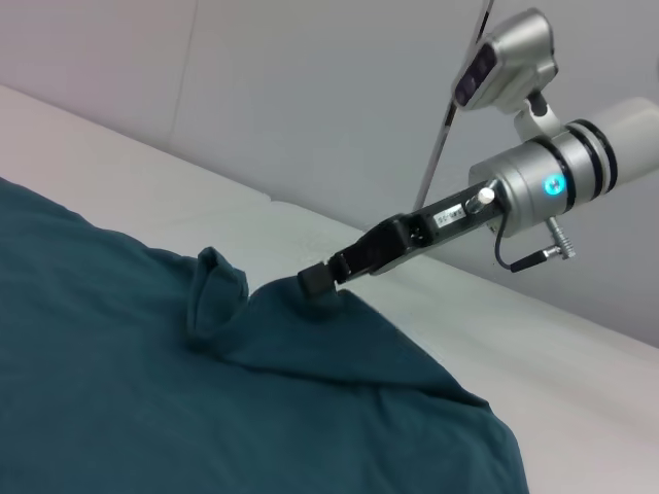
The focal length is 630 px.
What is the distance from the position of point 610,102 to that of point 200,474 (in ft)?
2.020

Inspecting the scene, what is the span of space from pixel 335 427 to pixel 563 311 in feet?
1.563

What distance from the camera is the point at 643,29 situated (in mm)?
679

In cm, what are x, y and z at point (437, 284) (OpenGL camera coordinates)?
(13.0, -3.8, -71.6)

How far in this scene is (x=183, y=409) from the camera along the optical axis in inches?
13.78

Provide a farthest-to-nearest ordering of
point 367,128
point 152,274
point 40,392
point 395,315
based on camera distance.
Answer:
point 367,128
point 395,315
point 152,274
point 40,392

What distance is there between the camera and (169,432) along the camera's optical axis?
32.8 centimetres

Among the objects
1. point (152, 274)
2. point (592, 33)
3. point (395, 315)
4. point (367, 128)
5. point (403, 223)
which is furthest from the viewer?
point (367, 128)

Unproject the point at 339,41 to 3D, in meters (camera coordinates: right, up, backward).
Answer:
(0.021, 0.269, -0.805)

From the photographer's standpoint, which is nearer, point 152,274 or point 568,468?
point 568,468

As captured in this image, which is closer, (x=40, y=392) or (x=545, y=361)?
(x=40, y=392)

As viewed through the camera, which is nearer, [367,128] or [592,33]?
[592,33]

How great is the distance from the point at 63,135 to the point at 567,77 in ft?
2.090

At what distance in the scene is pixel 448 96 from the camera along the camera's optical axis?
2.518 feet

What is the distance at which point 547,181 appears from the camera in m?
0.431

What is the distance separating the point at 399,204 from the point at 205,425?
53.1cm

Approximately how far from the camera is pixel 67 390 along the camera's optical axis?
33.6cm

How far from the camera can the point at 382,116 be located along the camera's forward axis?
2.639 feet

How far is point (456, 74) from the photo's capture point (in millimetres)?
757

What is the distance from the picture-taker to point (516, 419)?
46.1 cm

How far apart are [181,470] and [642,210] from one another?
617 mm

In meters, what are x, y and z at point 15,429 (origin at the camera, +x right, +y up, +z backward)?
(-0.145, -0.084, -0.299)

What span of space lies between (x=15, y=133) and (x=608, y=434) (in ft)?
2.381
